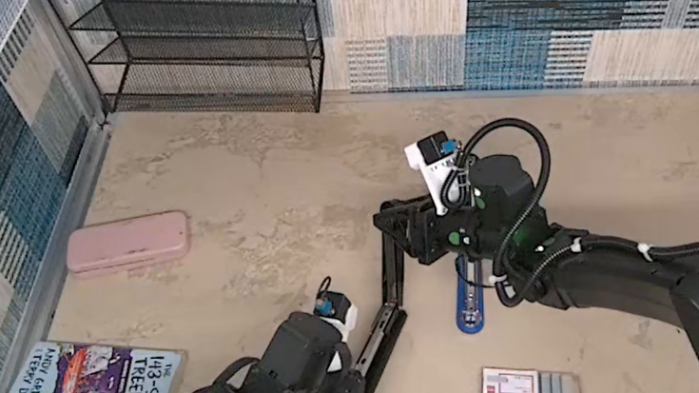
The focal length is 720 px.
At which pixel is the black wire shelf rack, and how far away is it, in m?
(179, 5), 1.133 m
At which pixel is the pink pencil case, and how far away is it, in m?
(161, 236), 1.030 m
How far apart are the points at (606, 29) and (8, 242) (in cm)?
96.3
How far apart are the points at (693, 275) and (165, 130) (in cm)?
90.9
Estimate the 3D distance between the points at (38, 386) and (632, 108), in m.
0.976
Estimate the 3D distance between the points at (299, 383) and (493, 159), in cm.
30.9
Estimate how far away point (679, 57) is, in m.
1.250
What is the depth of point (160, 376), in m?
0.896
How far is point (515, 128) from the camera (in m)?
0.815
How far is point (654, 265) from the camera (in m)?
0.616
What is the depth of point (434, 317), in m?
0.971
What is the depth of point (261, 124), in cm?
120.6
